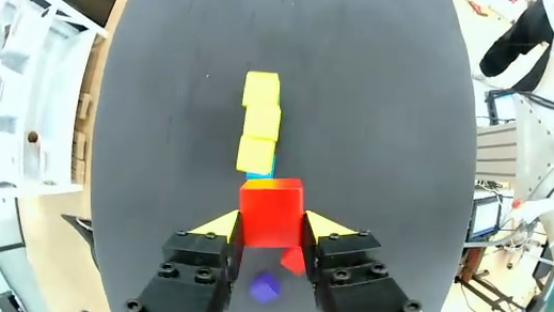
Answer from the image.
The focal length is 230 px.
Suppose a depth-based mist overlay is applied to the picture. Which of the small yellow cube at [263, 119] or the small red plastic cube at [272, 203] would be hidden more by the mist?
=> The small yellow cube.
Would a line sliding down from the top of the photo reach the small red plastic cube at [272, 203] before the purple cube at [265, 289]?
=> Yes.
